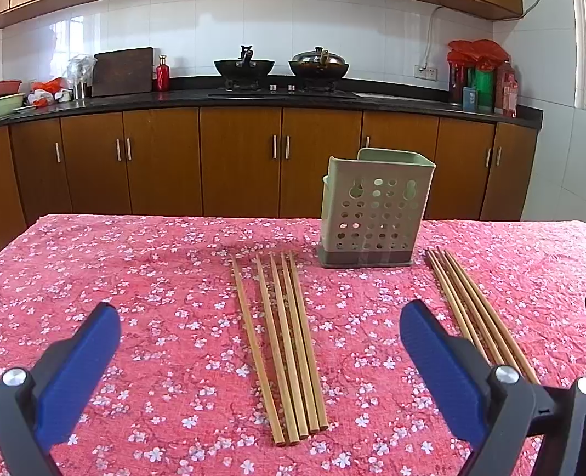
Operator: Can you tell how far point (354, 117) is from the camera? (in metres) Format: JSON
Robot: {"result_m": 1.49}
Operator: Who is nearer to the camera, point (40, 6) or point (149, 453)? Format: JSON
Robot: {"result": "point (149, 453)"}
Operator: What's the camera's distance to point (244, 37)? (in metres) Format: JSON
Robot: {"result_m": 1.75}
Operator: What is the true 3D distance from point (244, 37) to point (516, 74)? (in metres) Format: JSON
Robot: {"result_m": 1.80}
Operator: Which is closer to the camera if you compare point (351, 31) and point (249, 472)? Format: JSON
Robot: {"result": "point (249, 472)"}
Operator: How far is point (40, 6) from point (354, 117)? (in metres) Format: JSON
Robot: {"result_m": 2.07}
